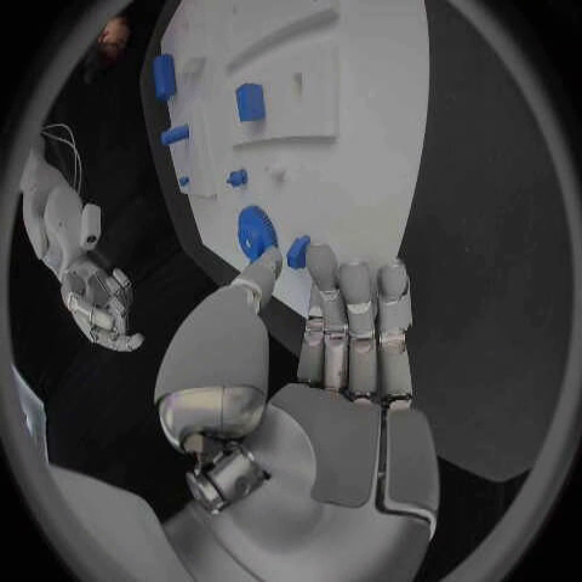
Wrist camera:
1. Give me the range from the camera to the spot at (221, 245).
28.1 centimeters.
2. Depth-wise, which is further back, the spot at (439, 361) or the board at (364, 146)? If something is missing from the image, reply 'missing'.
The spot at (439, 361).
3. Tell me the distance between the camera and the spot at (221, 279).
39.6 centimeters.
